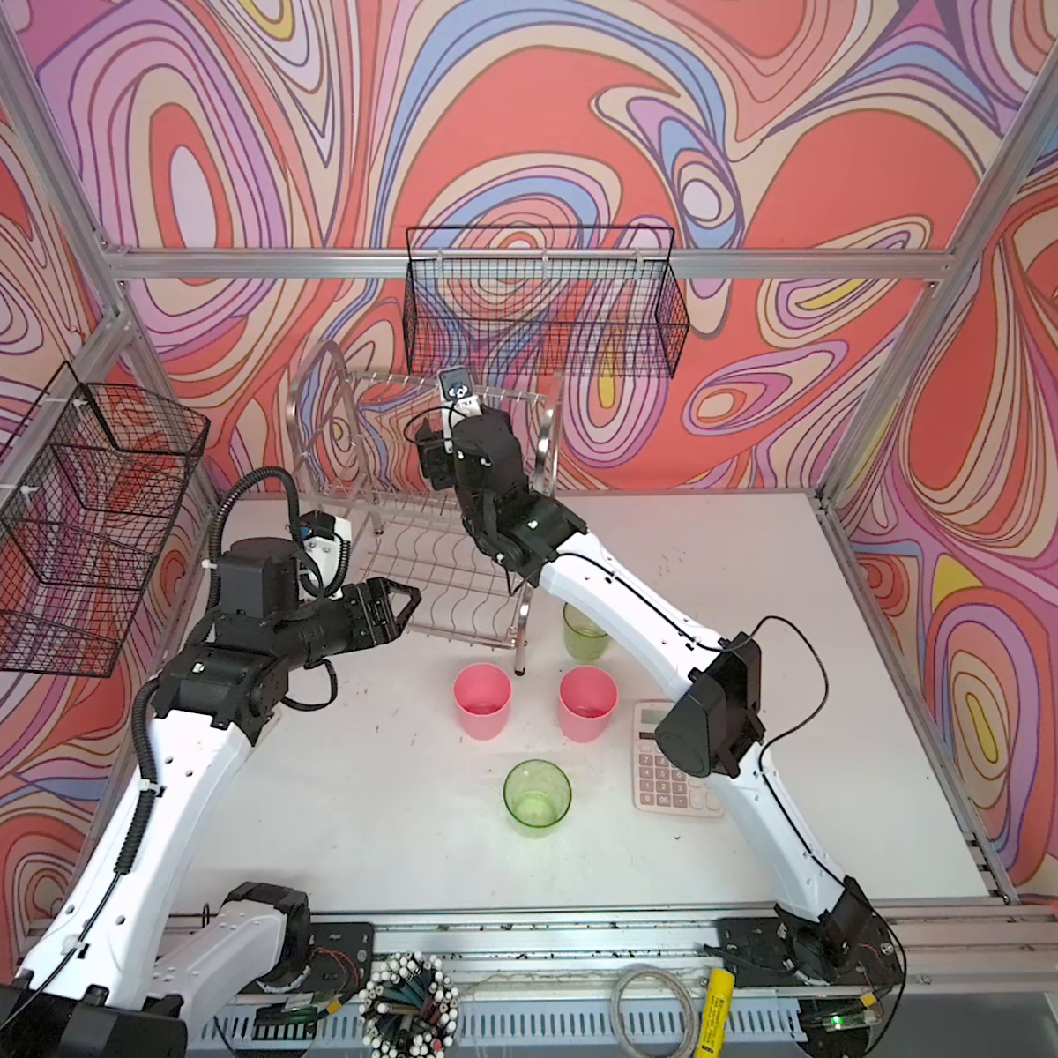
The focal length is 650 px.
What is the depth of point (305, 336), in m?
1.035
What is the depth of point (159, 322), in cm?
99.8
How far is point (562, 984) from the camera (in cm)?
73.7
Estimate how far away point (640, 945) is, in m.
0.761
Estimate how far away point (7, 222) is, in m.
0.760
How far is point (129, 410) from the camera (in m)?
0.971
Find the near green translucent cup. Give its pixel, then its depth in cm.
(538, 791), 86.0 cm
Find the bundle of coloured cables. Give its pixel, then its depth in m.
(409, 992), 0.601 m
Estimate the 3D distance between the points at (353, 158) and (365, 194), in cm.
4.5
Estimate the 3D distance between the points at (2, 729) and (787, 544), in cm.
120.0
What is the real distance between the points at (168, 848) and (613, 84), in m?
0.929
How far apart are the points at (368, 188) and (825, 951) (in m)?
1.056
